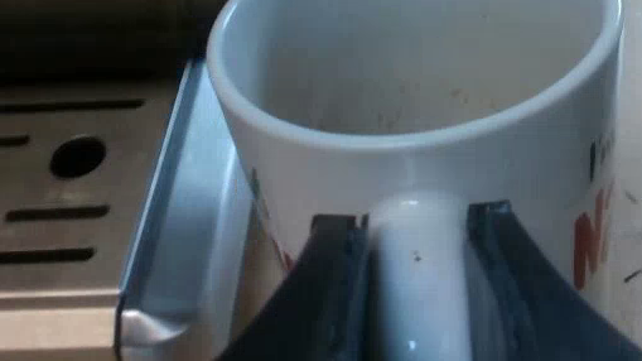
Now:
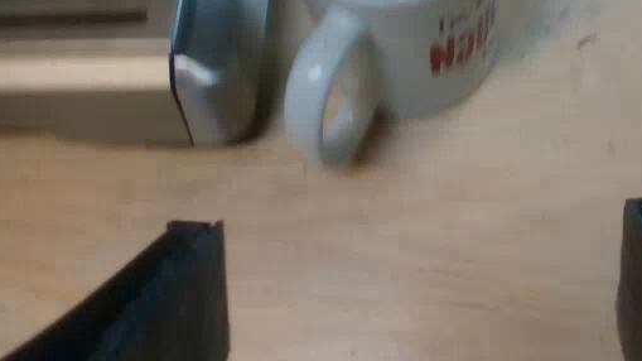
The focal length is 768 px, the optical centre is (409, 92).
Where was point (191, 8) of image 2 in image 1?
[152, 239]
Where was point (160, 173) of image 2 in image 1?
out of view
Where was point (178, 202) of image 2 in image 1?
out of view
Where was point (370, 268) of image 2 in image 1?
out of view
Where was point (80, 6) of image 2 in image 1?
[9, 241]
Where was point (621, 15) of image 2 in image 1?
out of view
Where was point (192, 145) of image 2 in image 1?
out of view
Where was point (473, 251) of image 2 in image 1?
out of view
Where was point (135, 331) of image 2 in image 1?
on the gripper
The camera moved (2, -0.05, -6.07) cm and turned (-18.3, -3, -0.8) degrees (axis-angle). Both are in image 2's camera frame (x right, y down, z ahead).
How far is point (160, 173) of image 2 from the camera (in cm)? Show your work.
In image 1: out of view, so can't triangulate
Estimated depth ≈ 34.9 cm
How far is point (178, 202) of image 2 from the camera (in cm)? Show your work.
In image 1: out of view, so can't triangulate
Estimated depth ≈ 34.2 cm
